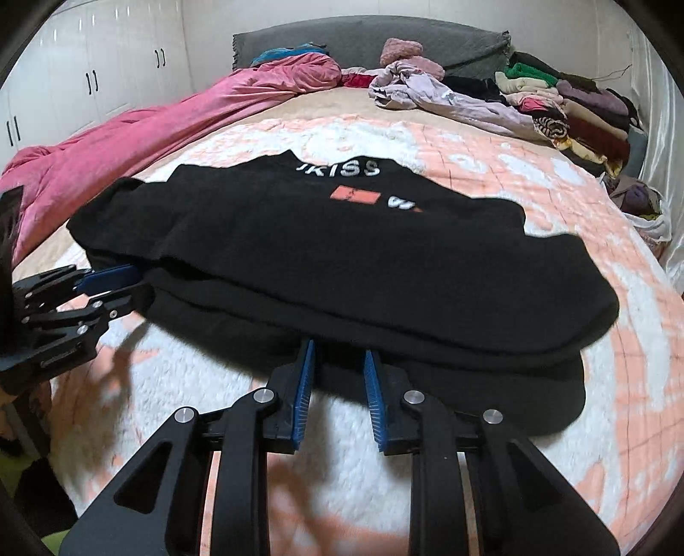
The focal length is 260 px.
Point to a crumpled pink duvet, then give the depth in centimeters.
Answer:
(149, 141), 49.7 centimeters

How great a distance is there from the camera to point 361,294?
4.77 inches

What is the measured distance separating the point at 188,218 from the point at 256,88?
969mm

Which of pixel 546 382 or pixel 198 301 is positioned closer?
pixel 546 382

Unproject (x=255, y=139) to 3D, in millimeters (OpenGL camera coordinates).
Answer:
(-171, 288, -457)

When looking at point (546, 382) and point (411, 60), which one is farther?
point (411, 60)

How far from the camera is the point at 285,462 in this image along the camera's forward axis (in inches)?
3.88

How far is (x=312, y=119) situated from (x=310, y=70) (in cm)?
93.4

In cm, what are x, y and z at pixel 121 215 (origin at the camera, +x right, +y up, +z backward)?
(-20.0, 6.0, -17.2)

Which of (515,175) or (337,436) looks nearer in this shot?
(337,436)

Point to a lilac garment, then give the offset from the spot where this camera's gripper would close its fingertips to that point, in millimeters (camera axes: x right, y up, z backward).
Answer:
(449, 102), offset (348, 609, -513)

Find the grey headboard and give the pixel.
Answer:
[364, 38]

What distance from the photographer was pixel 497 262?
0.387 feet

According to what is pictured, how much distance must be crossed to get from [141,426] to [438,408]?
6.18 inches

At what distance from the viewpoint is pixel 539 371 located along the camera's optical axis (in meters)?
0.099

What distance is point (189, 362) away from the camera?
0.436ft

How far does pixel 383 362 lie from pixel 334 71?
1712mm

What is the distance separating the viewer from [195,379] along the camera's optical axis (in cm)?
12.5

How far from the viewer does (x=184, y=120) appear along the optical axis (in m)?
0.562

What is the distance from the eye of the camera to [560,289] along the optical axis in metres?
0.106
